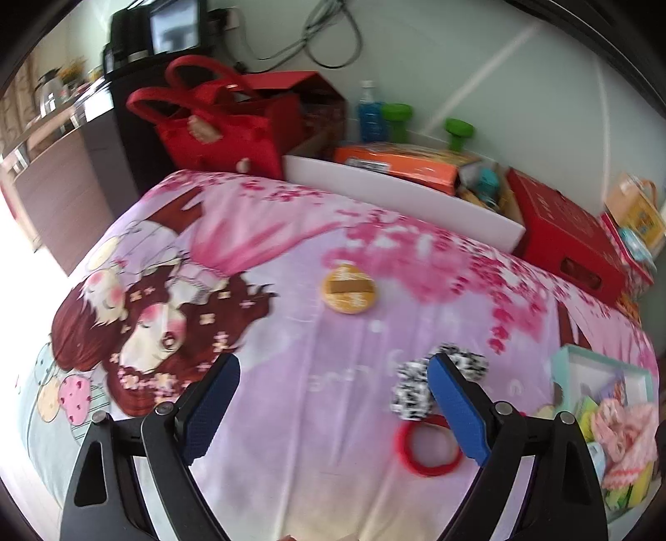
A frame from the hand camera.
- Which of the orange round puff or the black-and-white scrunchie has the larger y coordinate if y increases downward in the image?
- the black-and-white scrunchie
- Ranked by vertical place in the image, with rank 1 nearest the top edge, which of the black-and-white scrunchie or the orange round puff has the lower-numbered rank?
- the orange round puff
